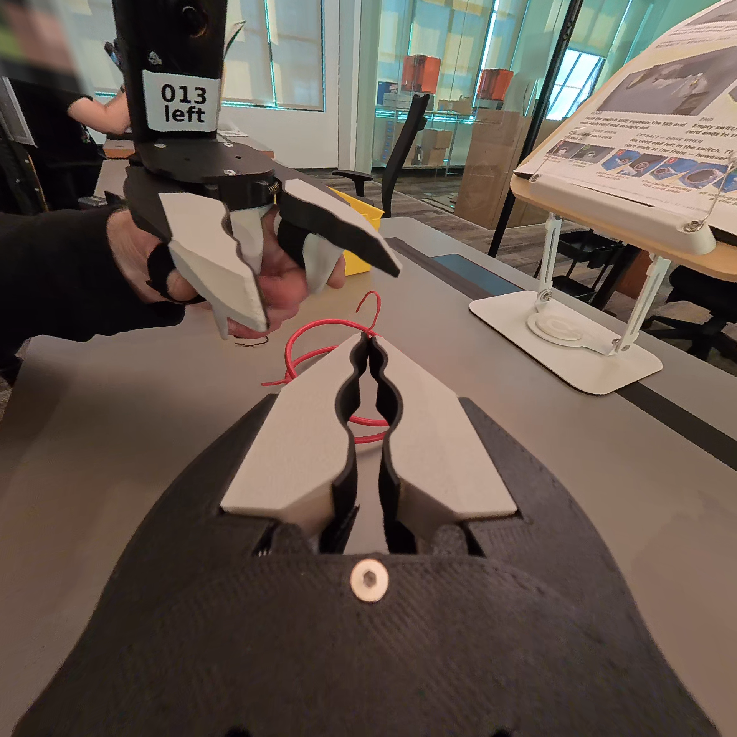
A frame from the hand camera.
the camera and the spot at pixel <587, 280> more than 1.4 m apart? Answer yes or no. Yes.
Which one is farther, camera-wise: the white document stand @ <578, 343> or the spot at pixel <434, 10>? The spot at pixel <434, 10>.
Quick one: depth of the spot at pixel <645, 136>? About 0.34 m.
